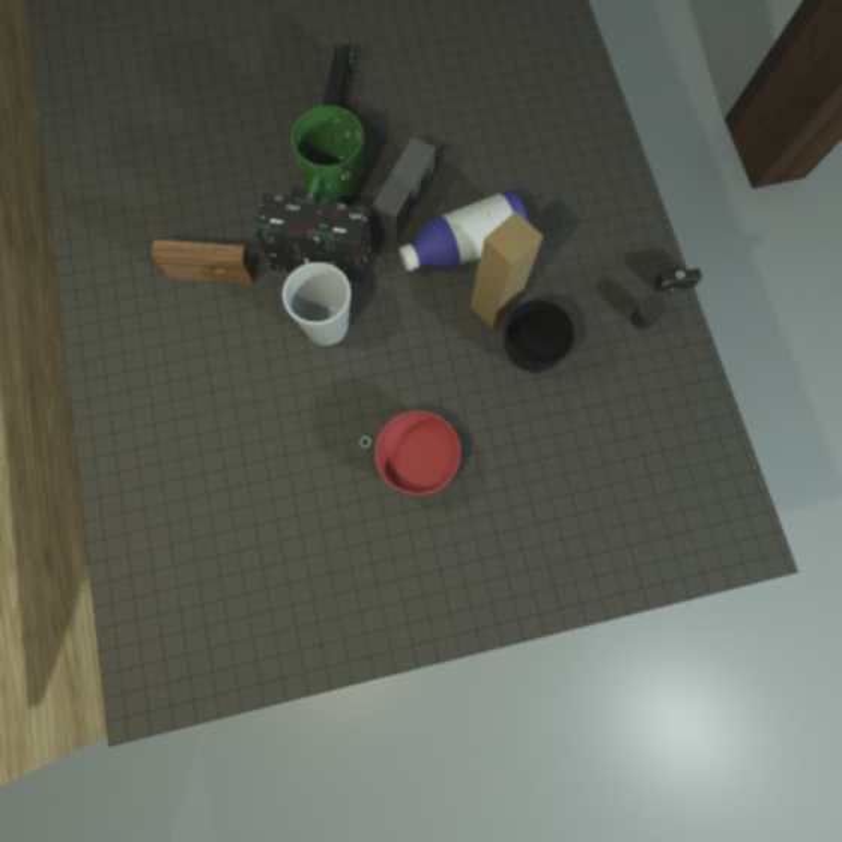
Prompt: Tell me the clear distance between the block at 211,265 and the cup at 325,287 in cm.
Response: 8 cm.

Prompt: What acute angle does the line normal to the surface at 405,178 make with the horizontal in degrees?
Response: 89°.

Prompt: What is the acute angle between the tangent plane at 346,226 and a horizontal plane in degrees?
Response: 0°.

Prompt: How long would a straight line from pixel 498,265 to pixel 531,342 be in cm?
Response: 16 cm.

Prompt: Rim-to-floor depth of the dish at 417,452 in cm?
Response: 4 cm.

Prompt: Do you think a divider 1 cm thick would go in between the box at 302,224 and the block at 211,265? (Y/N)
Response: Y.

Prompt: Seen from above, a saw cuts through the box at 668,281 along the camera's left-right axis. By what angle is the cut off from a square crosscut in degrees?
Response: 80°.

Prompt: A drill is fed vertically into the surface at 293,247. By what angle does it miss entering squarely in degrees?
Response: 90°.

